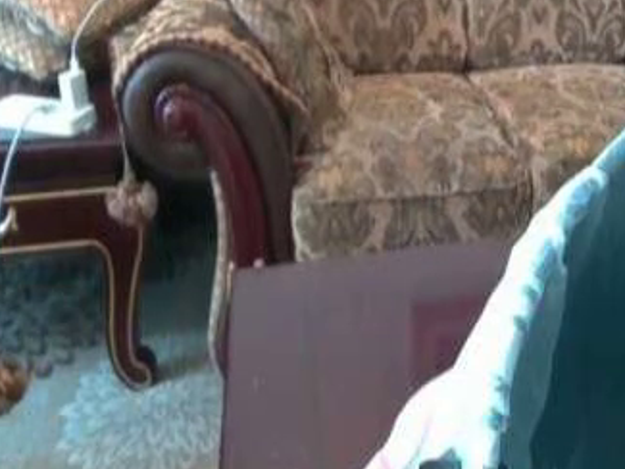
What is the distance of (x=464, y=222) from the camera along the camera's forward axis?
4.004 feet

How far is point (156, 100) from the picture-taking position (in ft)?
3.96

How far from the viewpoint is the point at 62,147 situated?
130.1 cm

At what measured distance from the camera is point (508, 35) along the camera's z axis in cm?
169.9

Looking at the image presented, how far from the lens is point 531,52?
1698 millimetres

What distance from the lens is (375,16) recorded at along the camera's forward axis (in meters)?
1.68
